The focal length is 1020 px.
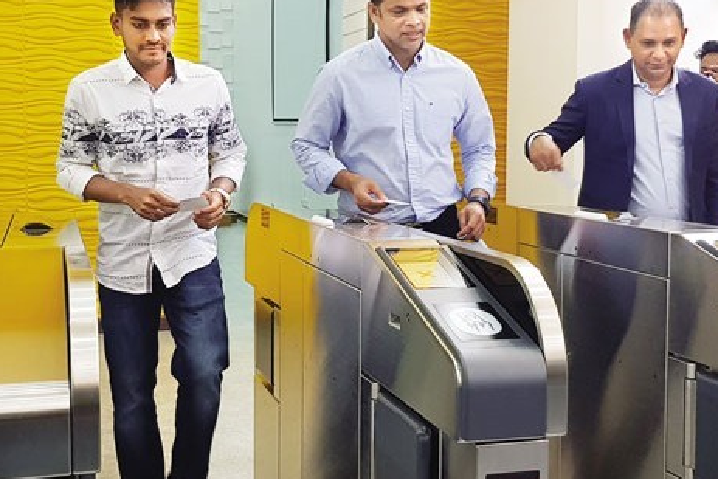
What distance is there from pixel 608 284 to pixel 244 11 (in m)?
7.04

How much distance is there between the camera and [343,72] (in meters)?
2.83

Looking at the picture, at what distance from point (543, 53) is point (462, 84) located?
298cm

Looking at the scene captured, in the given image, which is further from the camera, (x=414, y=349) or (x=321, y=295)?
(x=321, y=295)

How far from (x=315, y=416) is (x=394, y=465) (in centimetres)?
56

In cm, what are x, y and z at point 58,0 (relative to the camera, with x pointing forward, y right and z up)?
(564, -167, 133)

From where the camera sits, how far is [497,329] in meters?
1.78

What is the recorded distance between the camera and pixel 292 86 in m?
9.24

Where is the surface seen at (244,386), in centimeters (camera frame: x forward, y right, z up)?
(463, -52, -66)

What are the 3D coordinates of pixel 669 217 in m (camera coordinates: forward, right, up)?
(2.78, 0.85, 0.06)

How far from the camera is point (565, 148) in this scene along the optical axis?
2.94 meters

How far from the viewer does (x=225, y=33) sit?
8876 millimetres

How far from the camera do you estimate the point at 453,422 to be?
168cm

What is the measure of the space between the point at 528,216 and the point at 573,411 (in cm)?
56

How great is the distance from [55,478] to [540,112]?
4.49 metres

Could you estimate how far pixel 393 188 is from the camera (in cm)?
282

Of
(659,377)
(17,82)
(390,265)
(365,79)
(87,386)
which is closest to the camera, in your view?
(87,386)

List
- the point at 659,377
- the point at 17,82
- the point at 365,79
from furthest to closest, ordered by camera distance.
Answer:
the point at 17,82 → the point at 365,79 → the point at 659,377

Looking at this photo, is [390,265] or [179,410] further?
[179,410]

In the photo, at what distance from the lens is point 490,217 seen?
3073 millimetres

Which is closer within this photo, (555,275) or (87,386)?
(87,386)

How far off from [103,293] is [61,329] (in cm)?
81

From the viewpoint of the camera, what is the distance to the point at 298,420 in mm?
2653
